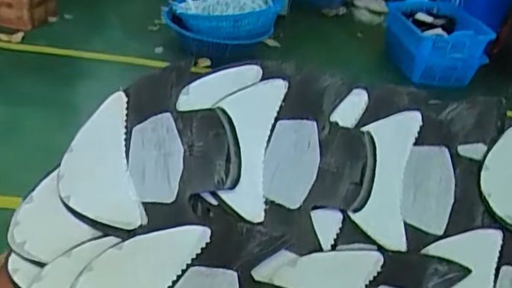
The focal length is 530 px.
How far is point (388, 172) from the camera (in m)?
0.522
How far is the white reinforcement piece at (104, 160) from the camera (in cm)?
51.3
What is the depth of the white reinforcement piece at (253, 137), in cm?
52.3
